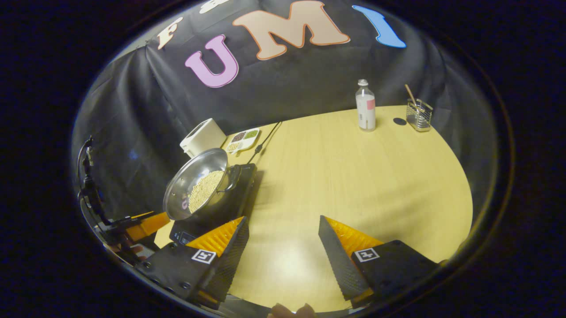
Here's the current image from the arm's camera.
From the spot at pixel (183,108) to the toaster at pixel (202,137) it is 334 mm.
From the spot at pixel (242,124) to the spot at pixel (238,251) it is 721 mm.
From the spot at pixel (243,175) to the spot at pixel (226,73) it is 518 mm.
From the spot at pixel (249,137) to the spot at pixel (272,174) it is 293 mm.
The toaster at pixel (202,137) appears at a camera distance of 575 mm.
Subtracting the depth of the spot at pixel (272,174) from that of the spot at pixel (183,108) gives 197 mm.
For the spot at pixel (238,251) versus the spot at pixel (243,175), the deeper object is the spot at pixel (243,175).
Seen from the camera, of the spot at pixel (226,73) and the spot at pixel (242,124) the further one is the spot at pixel (242,124).
